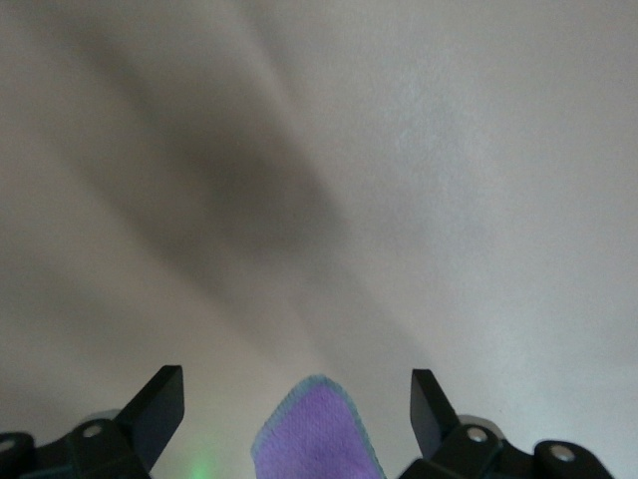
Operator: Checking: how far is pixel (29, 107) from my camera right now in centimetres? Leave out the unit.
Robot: 23.1
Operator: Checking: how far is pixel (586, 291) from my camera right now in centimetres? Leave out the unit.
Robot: 34.5
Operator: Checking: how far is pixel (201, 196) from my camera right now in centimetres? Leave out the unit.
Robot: 27.4
